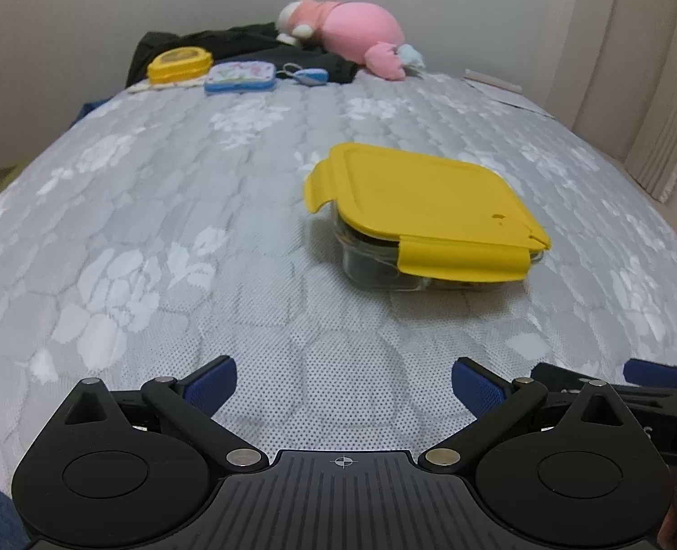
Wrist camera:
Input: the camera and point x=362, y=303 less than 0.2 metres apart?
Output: no
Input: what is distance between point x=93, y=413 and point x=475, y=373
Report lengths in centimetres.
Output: about 13.2 centimetres
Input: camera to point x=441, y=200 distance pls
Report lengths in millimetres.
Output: about 272 millimetres
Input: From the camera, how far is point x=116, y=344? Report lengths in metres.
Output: about 0.205 metres
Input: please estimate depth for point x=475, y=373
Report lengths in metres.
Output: about 0.118 metres
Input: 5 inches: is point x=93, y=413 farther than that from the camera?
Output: no
